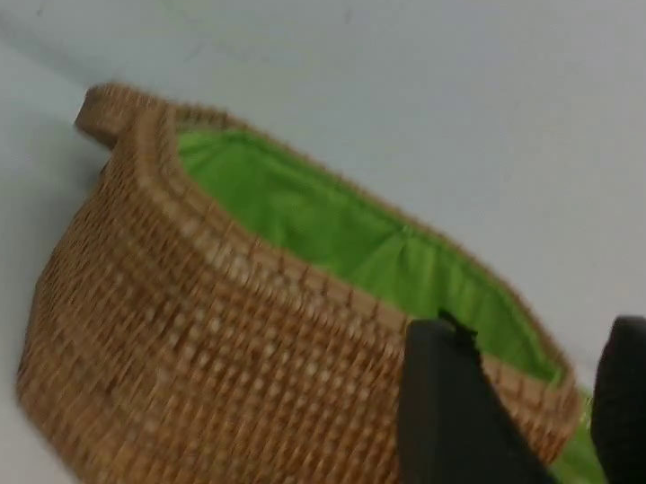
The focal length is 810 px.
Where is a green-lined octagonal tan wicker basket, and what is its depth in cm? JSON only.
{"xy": [237, 283], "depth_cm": 31.6}
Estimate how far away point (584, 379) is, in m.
0.875
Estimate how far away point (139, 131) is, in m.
0.377
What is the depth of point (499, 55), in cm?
74.0
